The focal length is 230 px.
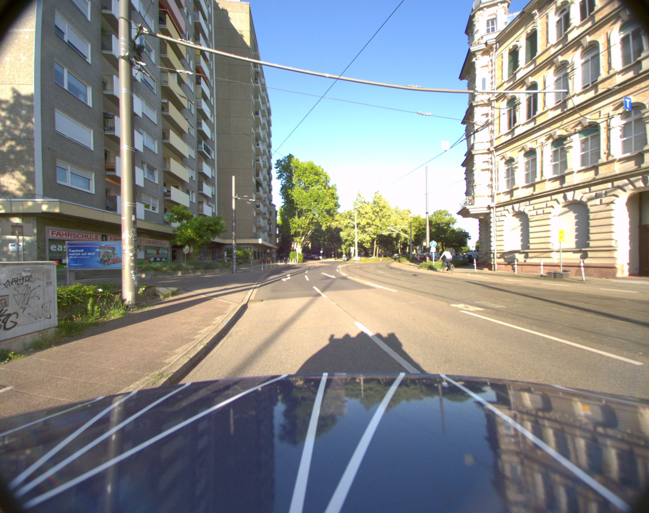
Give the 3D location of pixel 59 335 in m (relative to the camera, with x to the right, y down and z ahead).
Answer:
(-4.88, 1.40, 4.17)

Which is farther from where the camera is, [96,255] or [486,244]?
[486,244]

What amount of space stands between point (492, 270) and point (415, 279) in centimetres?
739

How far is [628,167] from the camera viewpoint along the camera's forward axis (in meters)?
10.7

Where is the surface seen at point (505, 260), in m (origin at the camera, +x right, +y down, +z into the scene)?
(12.98, 0.10, 16.43)

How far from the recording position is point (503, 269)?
54.4ft

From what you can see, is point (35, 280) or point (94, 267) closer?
point (35, 280)

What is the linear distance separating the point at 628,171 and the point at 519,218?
5.15 meters

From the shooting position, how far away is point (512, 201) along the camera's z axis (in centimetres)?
1576

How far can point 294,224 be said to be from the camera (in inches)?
2021

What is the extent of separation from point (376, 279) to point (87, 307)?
13064 millimetres

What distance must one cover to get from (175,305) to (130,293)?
5.47 feet

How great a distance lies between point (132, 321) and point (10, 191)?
1328 cm

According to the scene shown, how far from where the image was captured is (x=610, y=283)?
35.5 ft

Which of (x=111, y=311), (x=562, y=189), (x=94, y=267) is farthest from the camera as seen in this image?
(x=562, y=189)

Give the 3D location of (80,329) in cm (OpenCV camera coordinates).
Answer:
(-506, 144, 471)

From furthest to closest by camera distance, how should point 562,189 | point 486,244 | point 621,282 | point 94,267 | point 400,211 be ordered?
point 400,211 > point 486,244 > point 562,189 > point 621,282 > point 94,267

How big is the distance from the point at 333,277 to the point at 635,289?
1422cm

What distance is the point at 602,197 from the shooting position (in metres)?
11.4

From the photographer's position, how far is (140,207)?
17942mm

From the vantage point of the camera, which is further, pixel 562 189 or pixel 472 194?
pixel 472 194

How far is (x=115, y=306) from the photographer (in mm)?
6338

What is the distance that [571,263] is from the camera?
12.7 m
